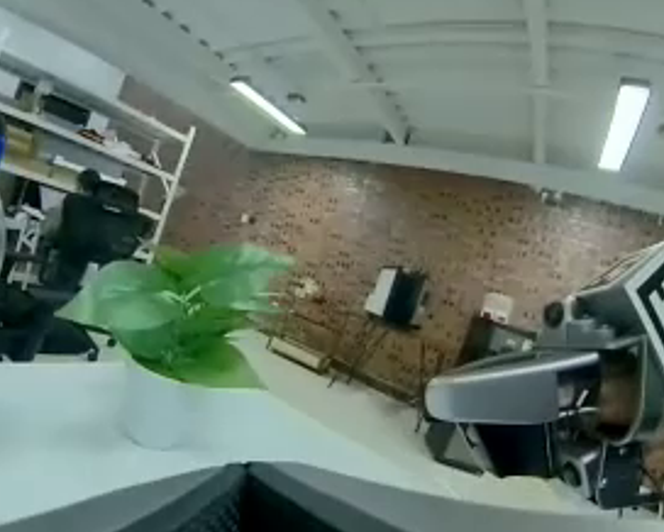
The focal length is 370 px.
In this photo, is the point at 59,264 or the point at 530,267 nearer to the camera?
the point at 59,264

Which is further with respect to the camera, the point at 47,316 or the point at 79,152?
the point at 79,152

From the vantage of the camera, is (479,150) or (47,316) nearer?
(47,316)

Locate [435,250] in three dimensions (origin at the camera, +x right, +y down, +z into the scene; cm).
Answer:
(114.8, -17.5, 415.6)

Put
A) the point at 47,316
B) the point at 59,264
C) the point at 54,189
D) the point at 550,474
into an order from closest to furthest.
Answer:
the point at 550,474 → the point at 47,316 → the point at 59,264 → the point at 54,189

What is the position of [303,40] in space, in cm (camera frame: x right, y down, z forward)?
(-17.7, -207.9, 311.7)

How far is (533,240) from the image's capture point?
12.923ft

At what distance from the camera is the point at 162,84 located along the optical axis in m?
3.62

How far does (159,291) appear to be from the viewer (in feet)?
0.83

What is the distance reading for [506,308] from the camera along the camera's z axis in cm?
383.9

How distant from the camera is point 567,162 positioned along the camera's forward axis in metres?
3.88

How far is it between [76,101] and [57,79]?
0.39 metres

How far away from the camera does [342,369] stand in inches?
160.15

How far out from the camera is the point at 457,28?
253.5cm

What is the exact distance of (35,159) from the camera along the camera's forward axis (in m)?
2.29

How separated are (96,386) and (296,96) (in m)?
4.24

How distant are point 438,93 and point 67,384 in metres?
3.86

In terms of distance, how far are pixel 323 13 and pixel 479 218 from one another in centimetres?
265.1

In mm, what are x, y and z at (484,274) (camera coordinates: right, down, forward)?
(1636, 87, 3986)

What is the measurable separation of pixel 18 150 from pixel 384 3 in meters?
3.05

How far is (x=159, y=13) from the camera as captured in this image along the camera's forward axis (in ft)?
9.66

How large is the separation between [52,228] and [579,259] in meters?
4.74

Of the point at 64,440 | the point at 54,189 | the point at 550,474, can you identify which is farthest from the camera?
the point at 54,189
